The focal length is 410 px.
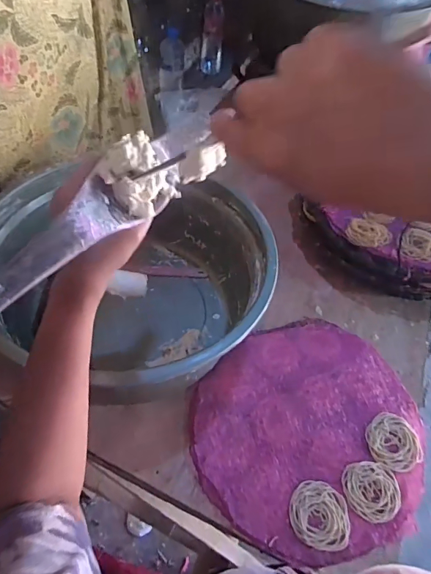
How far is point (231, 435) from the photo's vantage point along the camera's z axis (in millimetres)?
586

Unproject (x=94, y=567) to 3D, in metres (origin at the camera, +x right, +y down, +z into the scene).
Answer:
(-0.096, 0.224, 0.328)

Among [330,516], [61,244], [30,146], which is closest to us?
[61,244]

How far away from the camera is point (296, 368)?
0.66 meters

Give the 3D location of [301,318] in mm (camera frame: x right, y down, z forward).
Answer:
(154, 57, 736)

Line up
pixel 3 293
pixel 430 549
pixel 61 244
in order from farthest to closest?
1. pixel 430 549
2. pixel 61 244
3. pixel 3 293

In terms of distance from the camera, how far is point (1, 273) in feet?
0.91

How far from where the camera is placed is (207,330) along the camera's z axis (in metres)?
0.70

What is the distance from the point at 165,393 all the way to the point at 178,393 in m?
0.02

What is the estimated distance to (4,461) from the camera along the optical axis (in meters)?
0.37

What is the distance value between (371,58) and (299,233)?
0.69 m

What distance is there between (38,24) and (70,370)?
0.50 meters

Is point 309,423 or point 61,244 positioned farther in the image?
point 309,423

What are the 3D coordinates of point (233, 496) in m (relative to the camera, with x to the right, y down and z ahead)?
(0.024, 0.275, 0.540)

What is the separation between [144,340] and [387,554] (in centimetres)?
45.1

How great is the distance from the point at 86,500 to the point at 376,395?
116.6cm

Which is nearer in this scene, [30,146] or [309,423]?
[309,423]

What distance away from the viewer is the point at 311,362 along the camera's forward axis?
0.67 metres

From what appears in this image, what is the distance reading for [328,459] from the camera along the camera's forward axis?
58.1 centimetres

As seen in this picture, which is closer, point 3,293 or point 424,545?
point 3,293

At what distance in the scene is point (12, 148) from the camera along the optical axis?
0.63m

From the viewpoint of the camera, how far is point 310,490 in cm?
55.3

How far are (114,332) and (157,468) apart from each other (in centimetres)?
22.9
